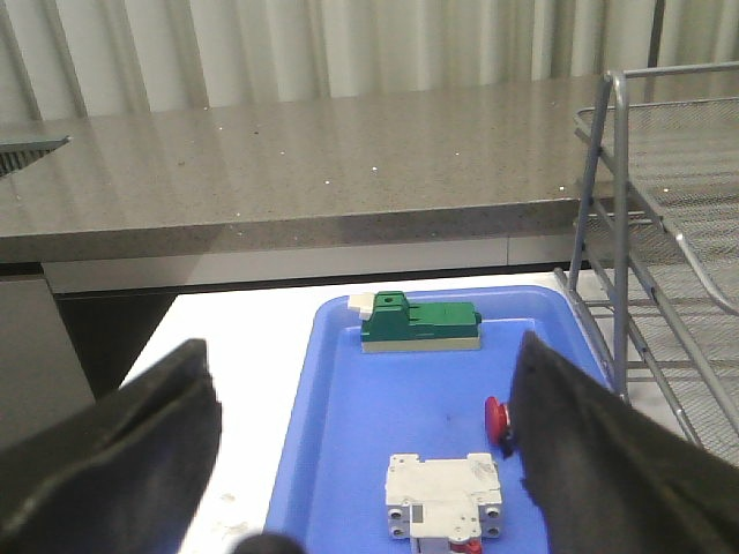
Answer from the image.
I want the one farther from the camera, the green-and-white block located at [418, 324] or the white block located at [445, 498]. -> the green-and-white block
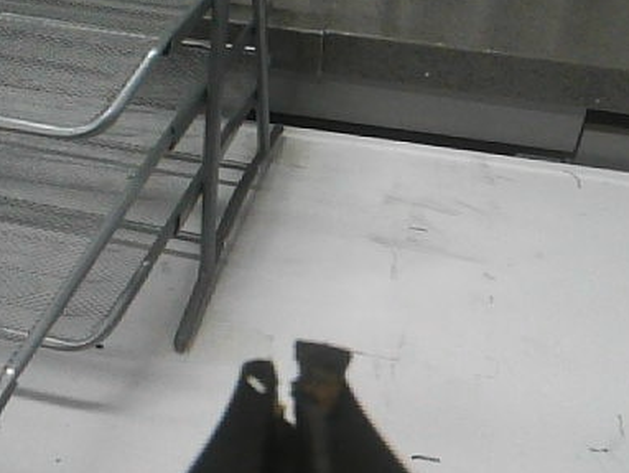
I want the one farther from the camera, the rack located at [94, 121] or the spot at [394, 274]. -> the spot at [394, 274]
